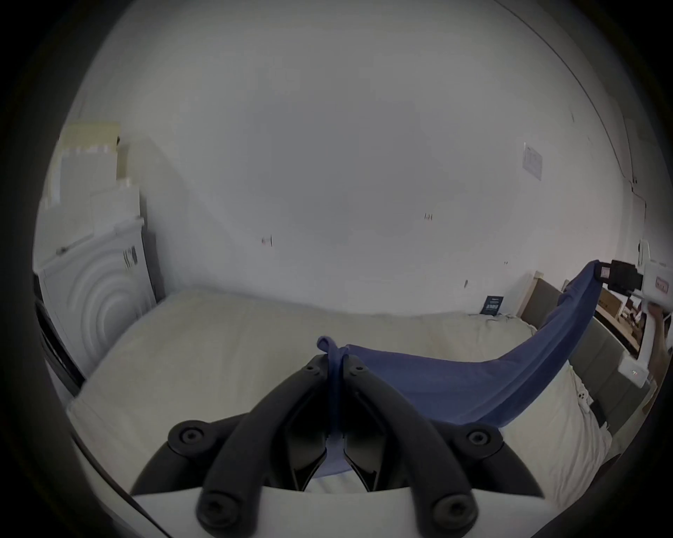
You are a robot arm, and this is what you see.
Q1. At what distance from the camera does the spot at pixel 293,245 appear? Answer in a sentence.
A1. From the look of it, the spot at pixel 293,245 is 787 mm from the camera.

Q2. At what distance from the camera does the spot at pixel 310,255 appear? Answer in a sentence.
A2. From the look of it, the spot at pixel 310,255 is 806 mm from the camera.

Q3. At what distance from the camera does the spot at pixel 304,192 appear? Answer in a sentence.
A3. From the look of it, the spot at pixel 304,192 is 711 mm from the camera.

